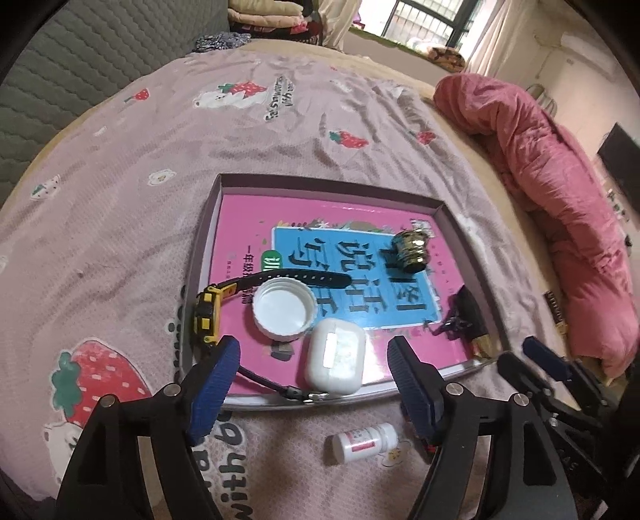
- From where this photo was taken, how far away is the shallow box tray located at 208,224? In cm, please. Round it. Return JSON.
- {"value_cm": 21}
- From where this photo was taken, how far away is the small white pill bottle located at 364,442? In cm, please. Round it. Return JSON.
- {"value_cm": 15}
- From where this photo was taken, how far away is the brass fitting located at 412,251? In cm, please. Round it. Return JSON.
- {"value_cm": 23}
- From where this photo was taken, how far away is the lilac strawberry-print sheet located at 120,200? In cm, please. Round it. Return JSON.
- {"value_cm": 21}
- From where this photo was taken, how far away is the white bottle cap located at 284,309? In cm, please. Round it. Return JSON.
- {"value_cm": 19}
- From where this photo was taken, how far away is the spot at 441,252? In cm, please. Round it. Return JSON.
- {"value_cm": 29}
